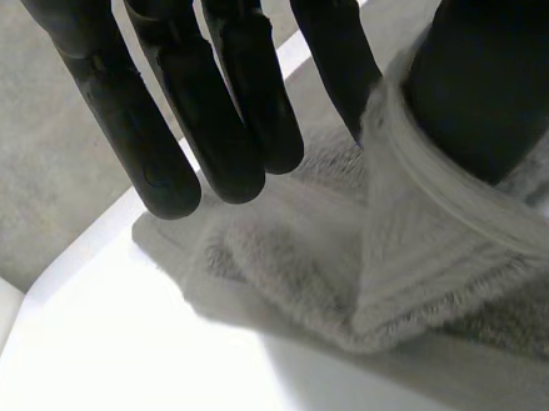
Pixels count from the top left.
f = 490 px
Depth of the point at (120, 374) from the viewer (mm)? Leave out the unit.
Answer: 335
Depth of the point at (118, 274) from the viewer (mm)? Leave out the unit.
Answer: 457
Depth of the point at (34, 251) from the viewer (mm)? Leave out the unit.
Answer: 646
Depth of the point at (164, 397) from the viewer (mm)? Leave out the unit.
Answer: 286
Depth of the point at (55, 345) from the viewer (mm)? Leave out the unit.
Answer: 430
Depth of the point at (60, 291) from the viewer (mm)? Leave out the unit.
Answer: 525
